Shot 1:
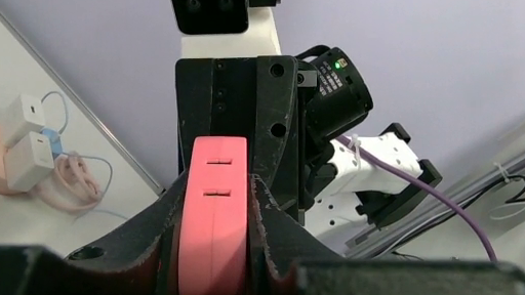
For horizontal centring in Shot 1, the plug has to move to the right.
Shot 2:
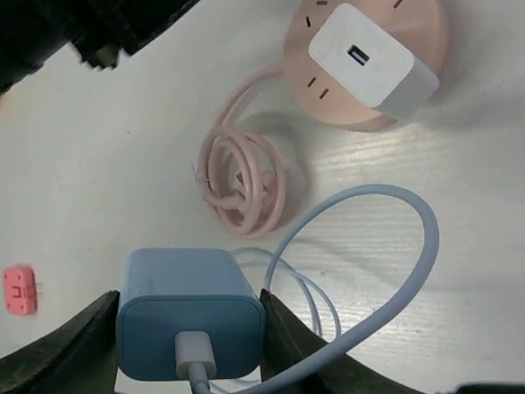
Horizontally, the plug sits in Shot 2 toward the right.
